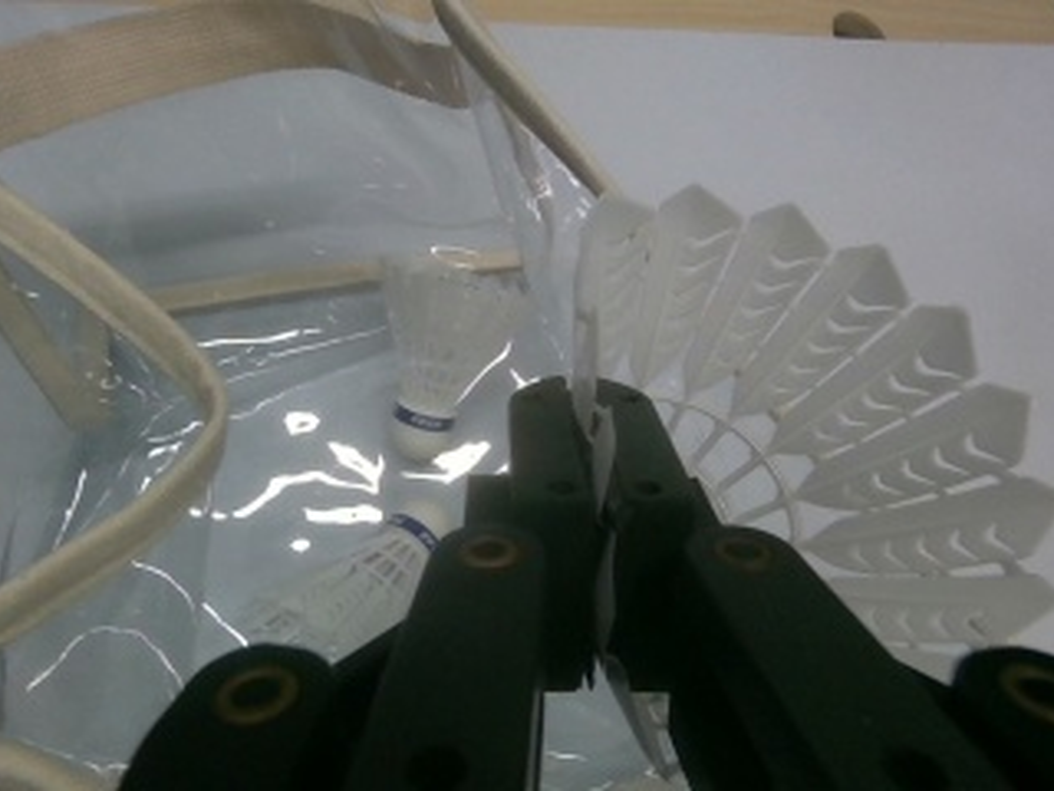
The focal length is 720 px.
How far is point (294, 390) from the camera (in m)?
0.303
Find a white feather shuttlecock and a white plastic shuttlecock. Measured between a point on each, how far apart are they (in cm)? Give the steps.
White feather shuttlecock: pixel (851, 446), depth ≈ 16.3 cm
White plastic shuttlecock: pixel (452, 304), depth ≈ 30.1 cm
Offset in the image plane ≈ 11.3 cm
Depth offset = 30.1 − 16.3 = 13.8 cm
Total distance = √(offset in the image plane² + depth offset²) = √(11.3² + 13.8²) = 17.8 cm
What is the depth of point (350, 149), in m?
0.343
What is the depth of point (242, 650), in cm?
6.1
